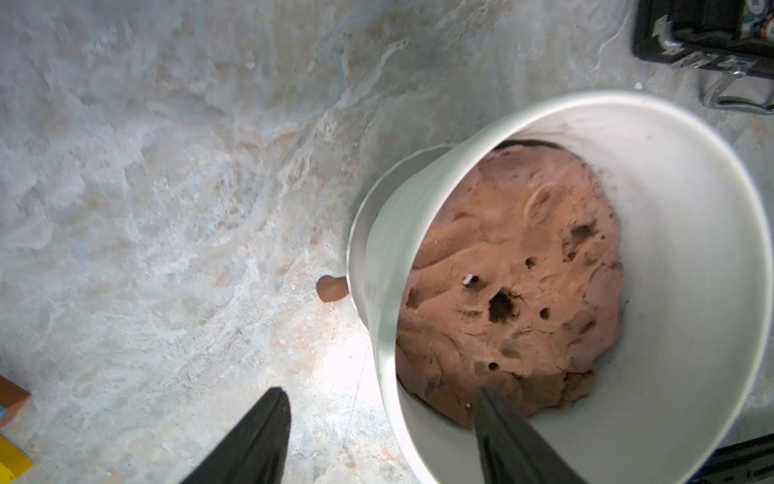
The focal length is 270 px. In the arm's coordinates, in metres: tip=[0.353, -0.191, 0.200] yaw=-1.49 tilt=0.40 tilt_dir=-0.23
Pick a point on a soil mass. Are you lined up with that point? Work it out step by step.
Soil mass: at (515, 284)
Spot straight below the gripper: (378, 372)
Offset right in the image ~ 0.098 m
Offset up in the image ~ 0.017 m
Image right, in the arm's axes = (cos(yaw), sin(yaw)) = (cos(-1.49), sin(-1.49)) = (0.081, -0.997)
Image up, in the arm's axes = (-sin(yaw), cos(yaw)) = (0.997, 0.081)
Move = offset right * image right + offset up * image up = 0.098 * (0.081, -0.997) + 0.017 * (0.997, 0.081) = (0.025, -0.096) m
New position = tip + move = (0.353, -0.191) + (0.025, -0.096) = (0.378, -0.287) m
Distance to move = sqrt(0.025**2 + (-0.096)**2) = 0.099 m
Lined up (within 0.02 m)? 0.099 >= 0.02, so no
